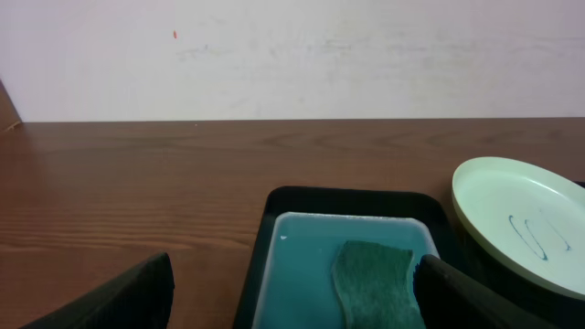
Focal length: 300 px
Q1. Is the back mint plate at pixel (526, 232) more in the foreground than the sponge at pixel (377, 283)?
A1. no

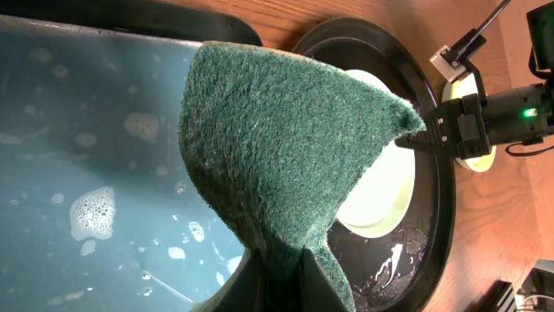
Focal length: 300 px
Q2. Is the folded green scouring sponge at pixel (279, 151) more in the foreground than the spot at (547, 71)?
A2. yes

